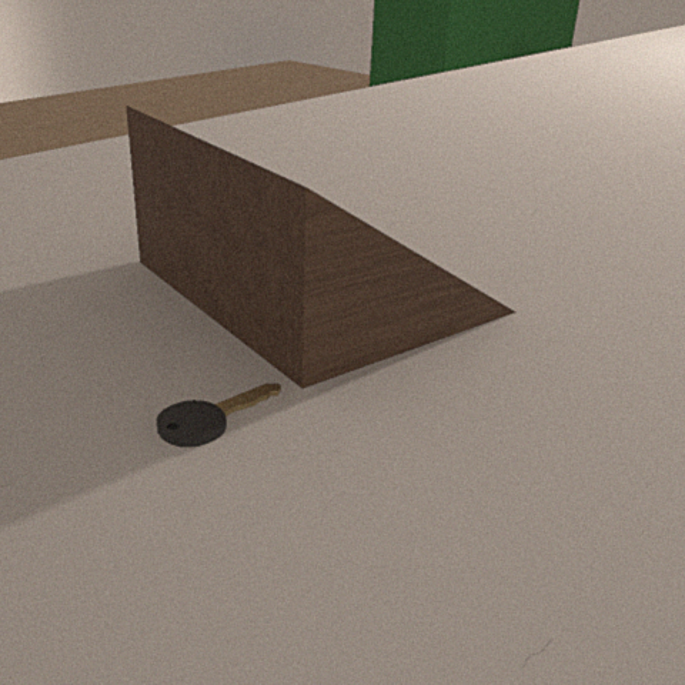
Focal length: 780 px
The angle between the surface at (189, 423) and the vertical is 90°.
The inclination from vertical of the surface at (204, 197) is 0°.
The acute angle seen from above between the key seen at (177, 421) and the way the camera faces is 56°.
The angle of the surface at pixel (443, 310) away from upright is 0°.
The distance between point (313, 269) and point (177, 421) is 0.06 metres.
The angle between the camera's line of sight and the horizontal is 29°.
